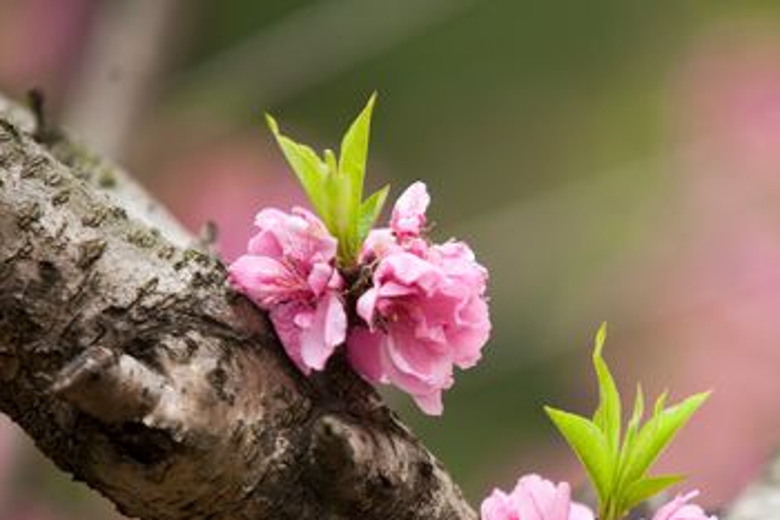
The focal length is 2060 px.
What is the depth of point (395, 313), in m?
0.442
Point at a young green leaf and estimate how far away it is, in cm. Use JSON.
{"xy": [355, 170], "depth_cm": 45.0}
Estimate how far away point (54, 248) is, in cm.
43.6
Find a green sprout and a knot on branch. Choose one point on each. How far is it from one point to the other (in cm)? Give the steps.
Green sprout: pixel (622, 443), depth ≈ 49.8 cm
Knot on branch: pixel (119, 391), depth ≈ 40.9 cm
Difference across the image ≈ 10.5 cm
Depth difference = 49.8 − 40.9 = 8.9 cm
Straight-line distance = √(difference across the image² + depth difference²) = √(10.5² + 8.9²) = 13.8 cm
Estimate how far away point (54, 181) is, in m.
0.447
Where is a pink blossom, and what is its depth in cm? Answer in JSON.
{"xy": [420, 318], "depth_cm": 44.1}
